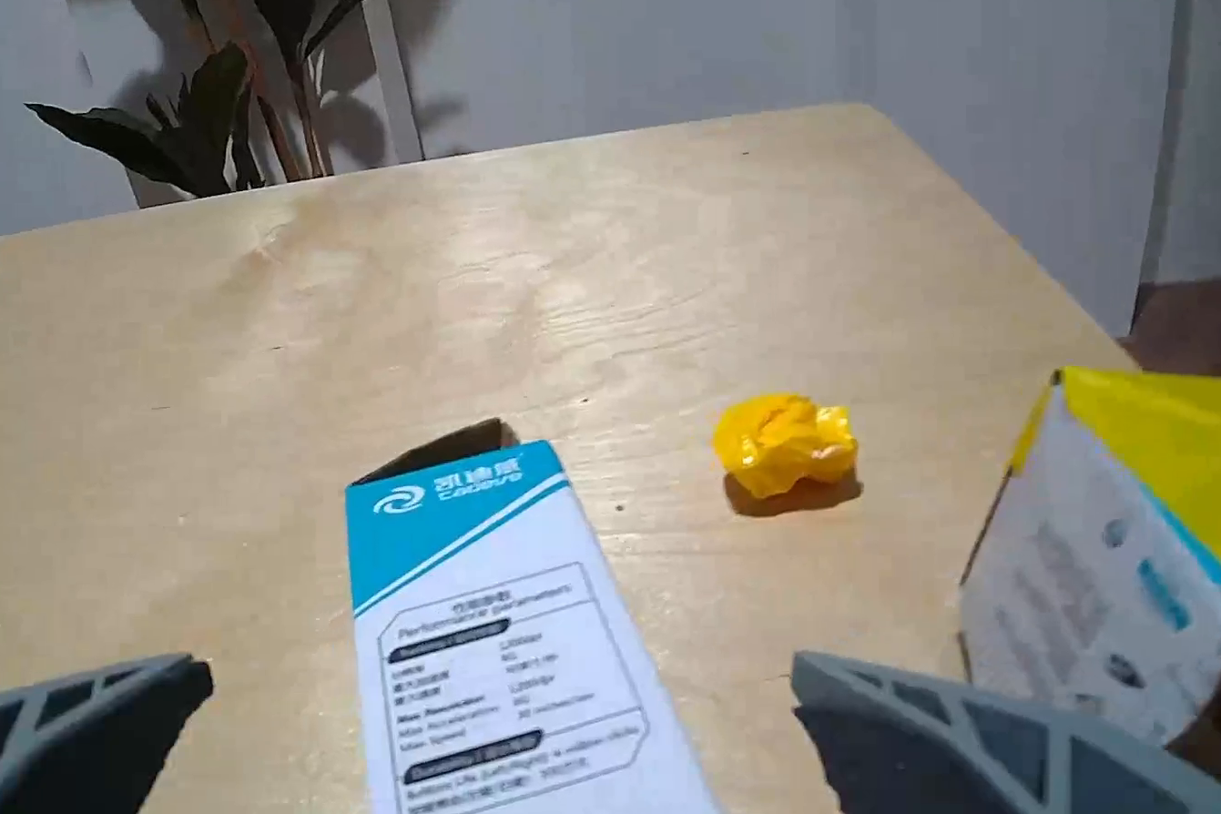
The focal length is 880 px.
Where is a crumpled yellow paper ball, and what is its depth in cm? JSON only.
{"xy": [787, 461], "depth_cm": 21.0}
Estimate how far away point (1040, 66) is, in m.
1.325
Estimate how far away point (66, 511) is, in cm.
27.8
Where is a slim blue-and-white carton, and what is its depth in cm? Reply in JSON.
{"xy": [536, 809], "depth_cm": 11.3}
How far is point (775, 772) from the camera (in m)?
0.160
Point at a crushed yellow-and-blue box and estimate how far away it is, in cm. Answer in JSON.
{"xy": [1189, 569], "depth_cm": 10.5}
